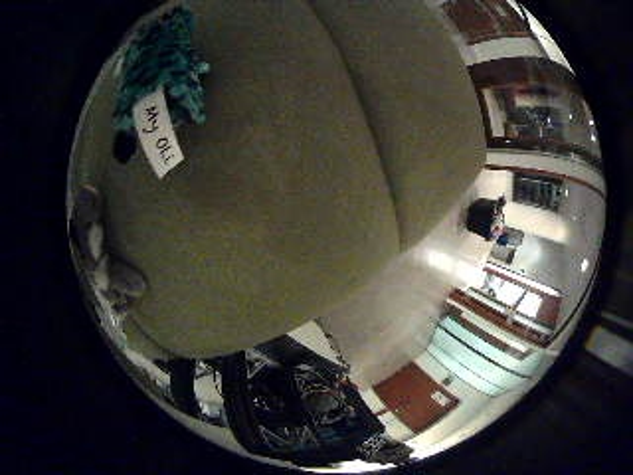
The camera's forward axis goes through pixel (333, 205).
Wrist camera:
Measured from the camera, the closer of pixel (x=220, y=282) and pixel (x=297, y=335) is pixel (x=220, y=282).
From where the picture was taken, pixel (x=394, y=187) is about 19.8 centimetres away.
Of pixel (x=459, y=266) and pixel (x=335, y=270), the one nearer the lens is pixel (x=335, y=270).
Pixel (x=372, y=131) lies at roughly 16.9 centimetres from the camera.
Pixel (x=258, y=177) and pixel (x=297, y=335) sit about 48.2 centimetres from each other.
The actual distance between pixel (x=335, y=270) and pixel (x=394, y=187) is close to 13.8 centimetres.
